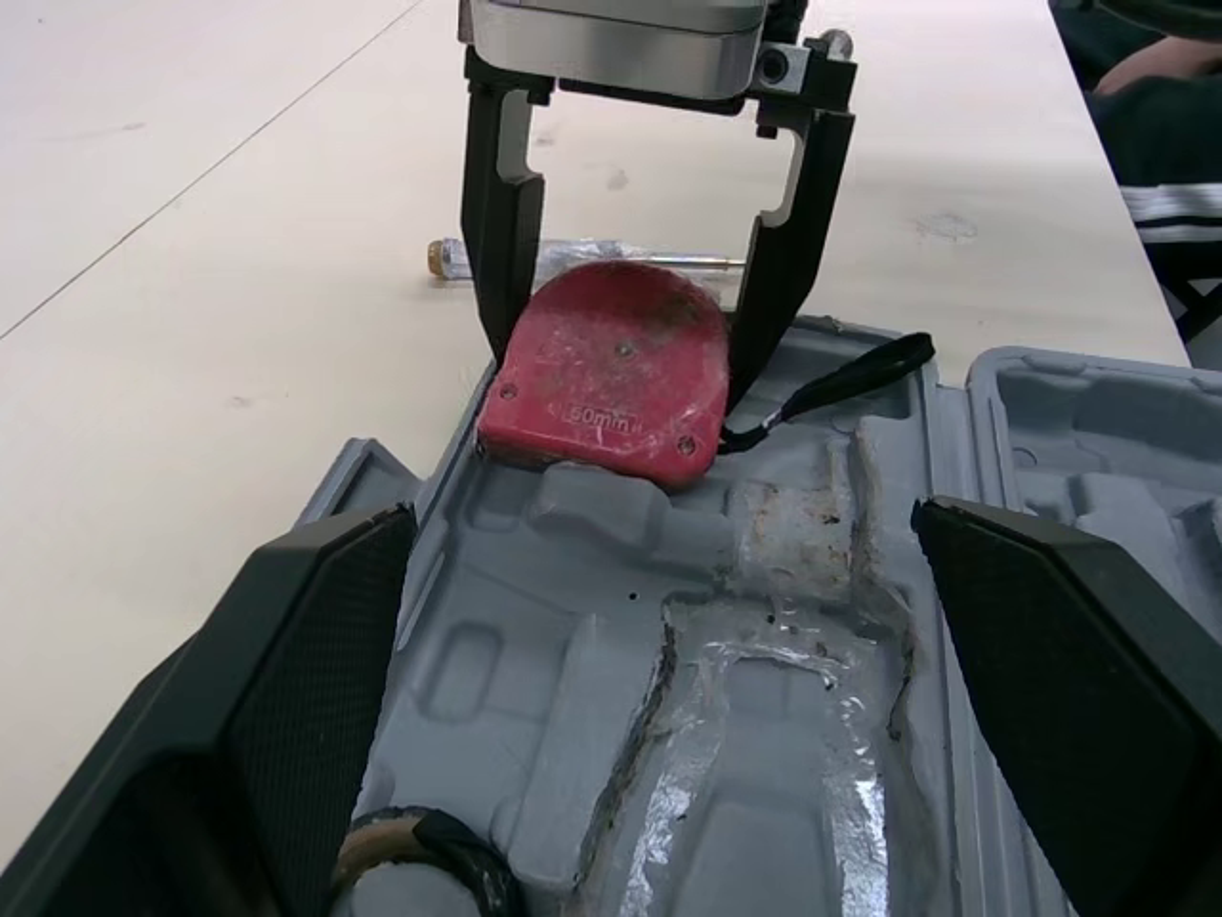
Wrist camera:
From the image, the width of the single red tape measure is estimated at 5.6 centimeters.
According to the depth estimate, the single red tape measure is 18.5 centimeters from the camera.
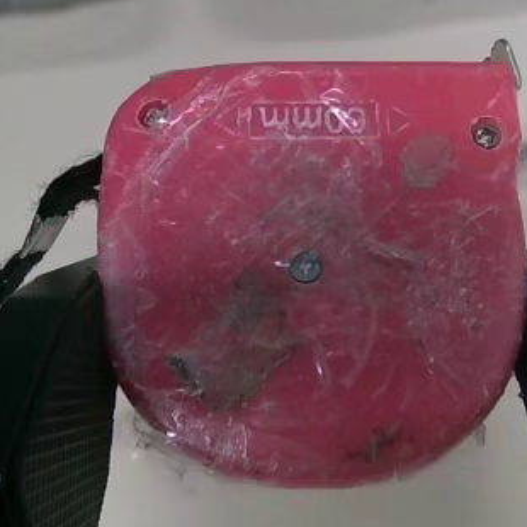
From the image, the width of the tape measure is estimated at 5.5 centimeters.
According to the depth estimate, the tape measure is 8.5 centimeters from the camera.
